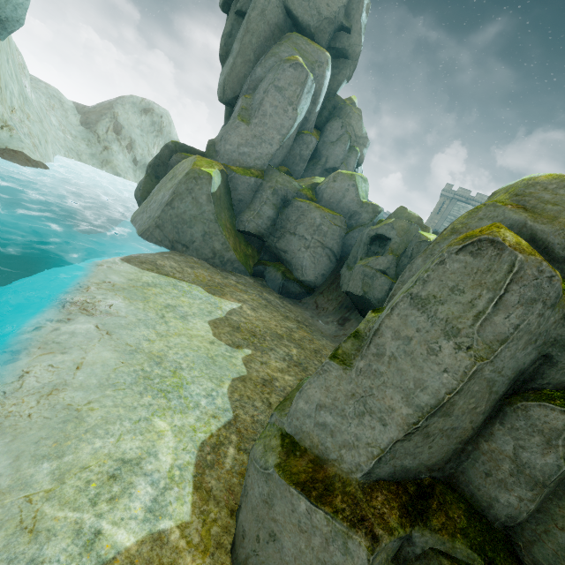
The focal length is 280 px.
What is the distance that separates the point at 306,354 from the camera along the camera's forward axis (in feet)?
35.6

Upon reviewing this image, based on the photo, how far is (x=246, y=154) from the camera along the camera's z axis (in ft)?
62.6

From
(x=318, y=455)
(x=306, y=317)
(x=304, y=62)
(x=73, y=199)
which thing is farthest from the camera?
(x=73, y=199)

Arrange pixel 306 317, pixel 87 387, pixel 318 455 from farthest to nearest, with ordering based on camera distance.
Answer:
1. pixel 306 317
2. pixel 87 387
3. pixel 318 455

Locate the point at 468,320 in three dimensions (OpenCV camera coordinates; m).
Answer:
(1.80, 0.36, 2.74)

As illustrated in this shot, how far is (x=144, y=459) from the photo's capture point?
14.0 feet

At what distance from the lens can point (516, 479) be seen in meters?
2.79

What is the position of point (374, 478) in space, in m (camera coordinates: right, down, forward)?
(0.99, 2.12, 3.04)

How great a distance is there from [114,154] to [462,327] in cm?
5022

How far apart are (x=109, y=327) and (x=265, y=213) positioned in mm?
12973

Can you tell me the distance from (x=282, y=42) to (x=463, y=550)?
2615 centimetres

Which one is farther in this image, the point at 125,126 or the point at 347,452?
the point at 125,126

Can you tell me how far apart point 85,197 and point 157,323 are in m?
36.3

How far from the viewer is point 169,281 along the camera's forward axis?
454 inches

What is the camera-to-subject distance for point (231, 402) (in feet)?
21.0

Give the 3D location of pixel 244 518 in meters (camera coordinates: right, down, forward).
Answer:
(-0.46, 2.92, 3.49)

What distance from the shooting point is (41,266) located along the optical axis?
56.4ft

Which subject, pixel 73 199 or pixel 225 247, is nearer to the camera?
pixel 225 247

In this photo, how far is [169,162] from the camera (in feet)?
68.1

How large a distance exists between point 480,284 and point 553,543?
97.5 inches

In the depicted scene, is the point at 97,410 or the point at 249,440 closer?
the point at 97,410

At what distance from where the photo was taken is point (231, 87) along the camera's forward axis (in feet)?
69.4

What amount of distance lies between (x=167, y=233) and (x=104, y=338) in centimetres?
1098
